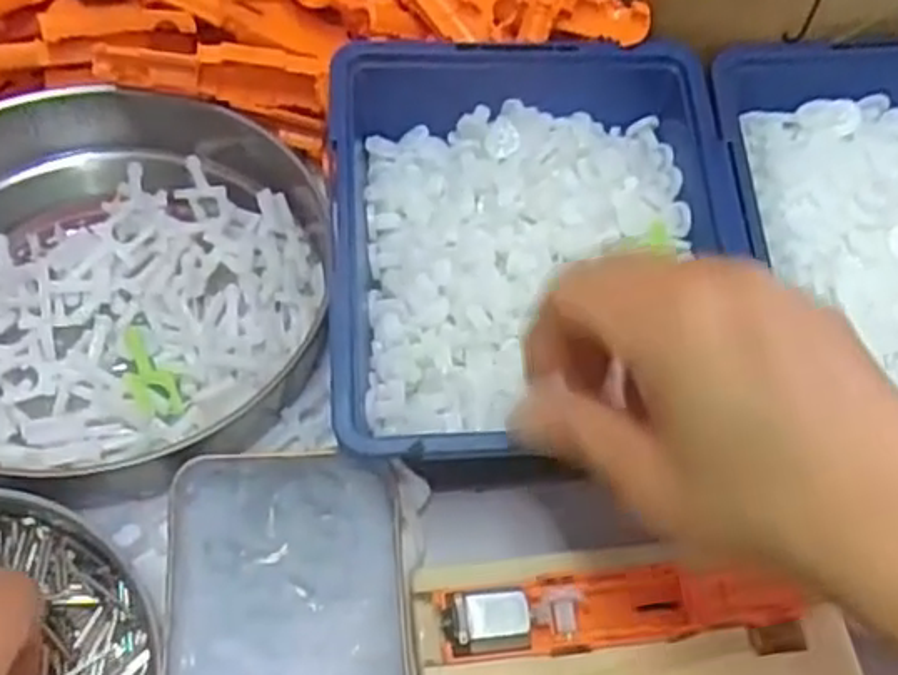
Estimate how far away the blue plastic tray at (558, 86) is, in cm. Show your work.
Opposite edges: (333, 249), (749, 249)
Real span ~ 15.8 cm
Apparent span = 749 - 333 = 416 px
Focal length ~ 960 px
Distance = focal length * real span / apparent span = 960 * 15.8 / 416 = 36.5 cm
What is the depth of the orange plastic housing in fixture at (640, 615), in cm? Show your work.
Opposite edges: (441, 634), (790, 587)
Real span ~ 11.3 cm
Apparent span = sqrt((790 - 441)**2 + (634 - 587)**2) = 352 px
Distance = focal length * real span / apparent span = 960 * 11.3 / 352 = 30.8 cm
